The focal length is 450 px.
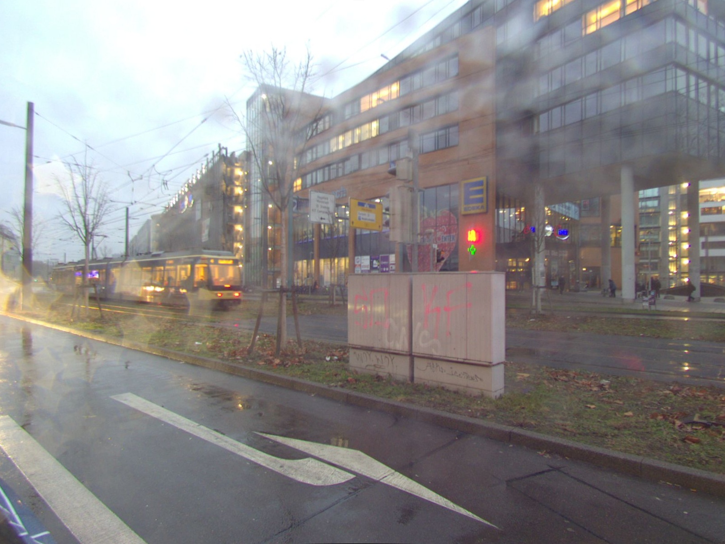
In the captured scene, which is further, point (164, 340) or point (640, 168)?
point (640, 168)

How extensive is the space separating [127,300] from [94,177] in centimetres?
1716

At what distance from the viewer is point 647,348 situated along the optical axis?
11.0 meters

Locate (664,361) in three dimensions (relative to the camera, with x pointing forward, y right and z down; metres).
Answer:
(9.10, 6.08, 1.74)

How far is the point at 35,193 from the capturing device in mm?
21451

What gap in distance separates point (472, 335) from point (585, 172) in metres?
34.8

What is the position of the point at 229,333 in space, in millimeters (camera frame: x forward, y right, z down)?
(13538, -3988, 1788)

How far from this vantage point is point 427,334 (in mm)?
5812

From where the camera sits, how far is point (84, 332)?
470 inches

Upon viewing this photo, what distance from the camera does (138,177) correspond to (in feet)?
82.2

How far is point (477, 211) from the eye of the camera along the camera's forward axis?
3936 cm

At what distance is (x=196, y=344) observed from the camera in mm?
9960

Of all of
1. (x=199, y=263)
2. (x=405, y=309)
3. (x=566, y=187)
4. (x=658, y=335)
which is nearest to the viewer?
(x=405, y=309)

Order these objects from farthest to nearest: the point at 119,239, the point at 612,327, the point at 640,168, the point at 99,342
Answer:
the point at 119,239, the point at 640,168, the point at 612,327, the point at 99,342

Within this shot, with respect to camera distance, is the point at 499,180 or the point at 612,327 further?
the point at 499,180

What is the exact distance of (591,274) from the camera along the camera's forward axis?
214ft

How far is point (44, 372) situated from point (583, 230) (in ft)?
210

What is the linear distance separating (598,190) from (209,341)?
41.6 metres

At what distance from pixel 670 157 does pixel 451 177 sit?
16.6m

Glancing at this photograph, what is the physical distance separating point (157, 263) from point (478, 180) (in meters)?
26.4

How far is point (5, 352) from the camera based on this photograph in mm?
9304

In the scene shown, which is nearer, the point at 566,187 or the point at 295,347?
the point at 295,347

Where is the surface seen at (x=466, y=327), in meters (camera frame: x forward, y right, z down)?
(5.45, 1.26, 0.66)
